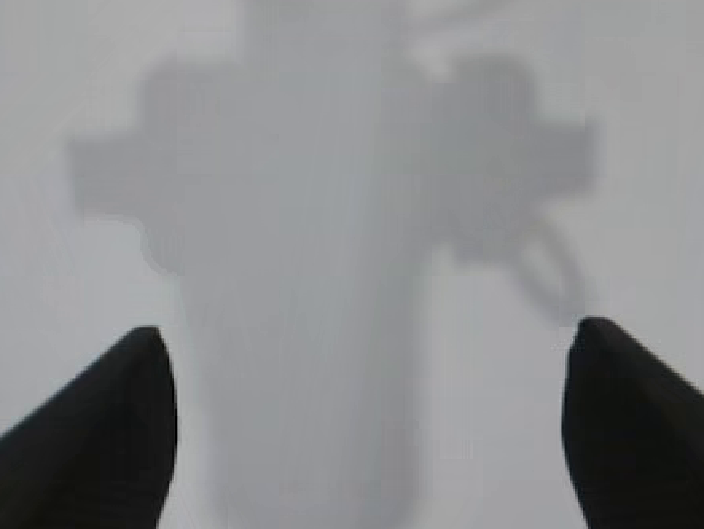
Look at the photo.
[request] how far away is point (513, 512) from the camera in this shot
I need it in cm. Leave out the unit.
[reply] 27.0
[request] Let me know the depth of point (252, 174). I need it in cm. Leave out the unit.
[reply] 25.3
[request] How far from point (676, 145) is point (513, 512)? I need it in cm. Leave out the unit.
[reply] 13.4
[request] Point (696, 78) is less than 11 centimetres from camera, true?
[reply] no
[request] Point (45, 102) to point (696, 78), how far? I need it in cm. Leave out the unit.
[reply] 20.8
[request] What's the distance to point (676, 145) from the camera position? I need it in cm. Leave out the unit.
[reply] 25.1
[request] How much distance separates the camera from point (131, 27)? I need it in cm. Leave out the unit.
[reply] 24.4
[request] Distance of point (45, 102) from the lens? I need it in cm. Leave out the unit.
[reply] 24.8
